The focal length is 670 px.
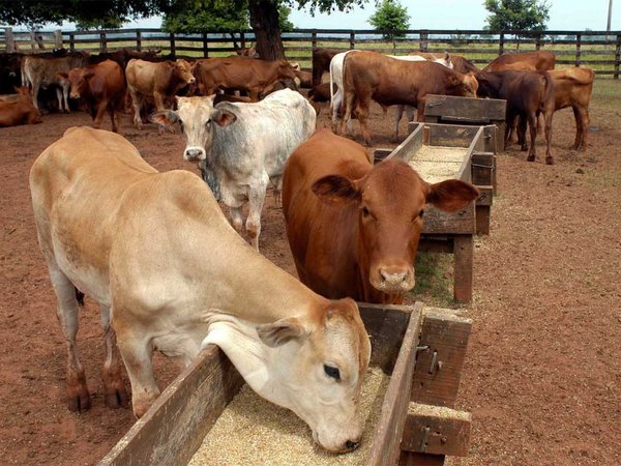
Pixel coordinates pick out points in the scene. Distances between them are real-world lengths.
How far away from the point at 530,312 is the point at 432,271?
119 centimetres

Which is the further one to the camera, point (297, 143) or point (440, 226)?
point (297, 143)

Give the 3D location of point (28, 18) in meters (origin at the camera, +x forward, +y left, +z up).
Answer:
(22.09, 9.24, 7.03)

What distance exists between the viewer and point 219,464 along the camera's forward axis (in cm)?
262

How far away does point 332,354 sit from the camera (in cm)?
252

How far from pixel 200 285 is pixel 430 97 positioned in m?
9.06

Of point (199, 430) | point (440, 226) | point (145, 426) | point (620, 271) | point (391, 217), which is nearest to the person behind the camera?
point (145, 426)

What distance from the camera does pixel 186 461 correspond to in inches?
102

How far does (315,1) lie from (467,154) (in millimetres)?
13095

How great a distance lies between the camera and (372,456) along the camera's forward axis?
2.05 m

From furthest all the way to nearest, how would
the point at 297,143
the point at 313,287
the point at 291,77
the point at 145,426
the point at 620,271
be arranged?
the point at 291,77 > the point at 297,143 > the point at 620,271 > the point at 313,287 > the point at 145,426

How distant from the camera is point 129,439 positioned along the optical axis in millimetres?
2105

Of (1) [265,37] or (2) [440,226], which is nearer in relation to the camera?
(2) [440,226]

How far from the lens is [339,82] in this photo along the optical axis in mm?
14758

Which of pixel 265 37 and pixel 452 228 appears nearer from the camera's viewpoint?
pixel 452 228

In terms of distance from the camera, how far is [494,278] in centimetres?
644

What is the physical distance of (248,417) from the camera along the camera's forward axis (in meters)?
2.90

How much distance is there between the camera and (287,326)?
2.50 meters

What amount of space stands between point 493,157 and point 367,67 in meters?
7.07

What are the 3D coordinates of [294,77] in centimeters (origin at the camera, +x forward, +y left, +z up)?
(1780, 42, 411)

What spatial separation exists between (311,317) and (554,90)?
10.8 metres

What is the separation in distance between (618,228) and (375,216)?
18.3 feet

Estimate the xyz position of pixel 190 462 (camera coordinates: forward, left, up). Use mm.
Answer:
(2623, 465, -891)
